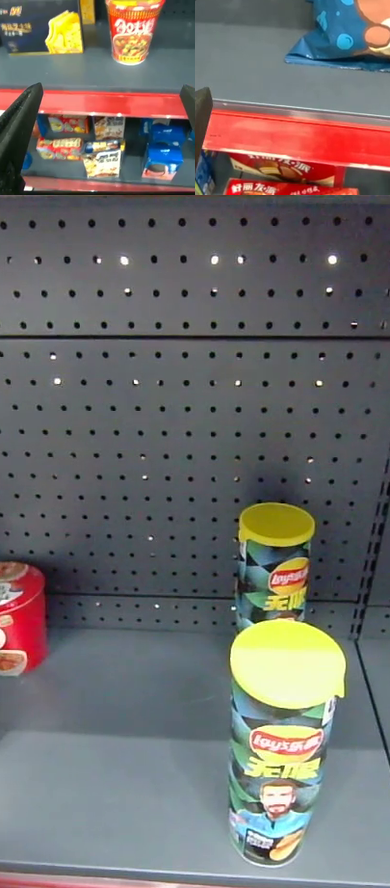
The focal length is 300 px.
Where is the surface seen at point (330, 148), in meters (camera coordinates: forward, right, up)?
(0.270, 0.035, -0.047)

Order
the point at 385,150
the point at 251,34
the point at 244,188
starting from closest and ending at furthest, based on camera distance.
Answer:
the point at 385,150, the point at 251,34, the point at 244,188

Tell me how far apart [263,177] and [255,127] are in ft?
1.417

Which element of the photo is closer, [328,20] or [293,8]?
[328,20]

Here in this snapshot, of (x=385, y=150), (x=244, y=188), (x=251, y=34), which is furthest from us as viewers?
(x=244, y=188)

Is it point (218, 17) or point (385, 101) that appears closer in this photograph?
point (385, 101)

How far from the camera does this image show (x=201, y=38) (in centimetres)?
34.7

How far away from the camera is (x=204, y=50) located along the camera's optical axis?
1.088 ft

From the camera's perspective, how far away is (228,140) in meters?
0.282

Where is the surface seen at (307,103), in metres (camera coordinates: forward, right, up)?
(0.272, 0.014, -0.005)

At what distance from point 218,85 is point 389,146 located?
0.170 metres

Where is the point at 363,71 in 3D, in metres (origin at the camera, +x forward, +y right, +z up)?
(0.301, 0.073, 0.027)

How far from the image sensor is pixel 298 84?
0.952ft

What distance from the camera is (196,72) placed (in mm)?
306

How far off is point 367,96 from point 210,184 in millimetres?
489

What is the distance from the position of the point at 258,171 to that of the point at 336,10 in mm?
481

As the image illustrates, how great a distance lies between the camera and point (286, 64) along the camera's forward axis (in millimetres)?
311

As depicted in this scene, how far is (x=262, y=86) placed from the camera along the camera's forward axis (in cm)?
28.8

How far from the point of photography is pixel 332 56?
0.300 m

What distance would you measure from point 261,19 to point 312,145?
0.598 ft

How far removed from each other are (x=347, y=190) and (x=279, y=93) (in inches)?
13.50

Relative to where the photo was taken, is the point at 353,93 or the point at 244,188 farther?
the point at 244,188

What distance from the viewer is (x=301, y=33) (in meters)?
0.349
